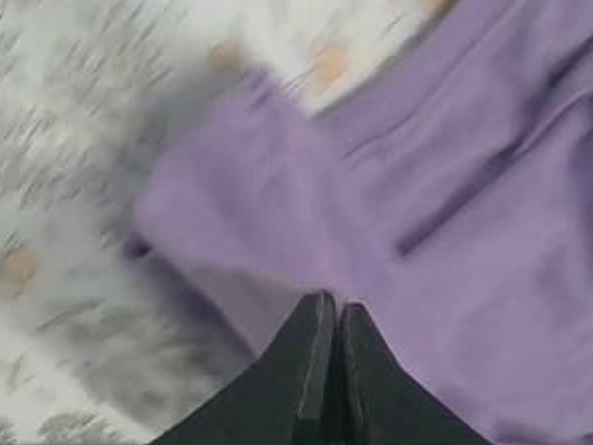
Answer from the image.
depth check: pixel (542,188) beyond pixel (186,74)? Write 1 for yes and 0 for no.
1
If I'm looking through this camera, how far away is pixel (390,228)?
The camera is 12.4 inches from pixel (390,228).
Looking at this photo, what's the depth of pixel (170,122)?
About 10.6 inches from the camera.
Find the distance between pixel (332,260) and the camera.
Maybe 11.2 inches.
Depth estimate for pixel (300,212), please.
Roughly 10.7 inches.
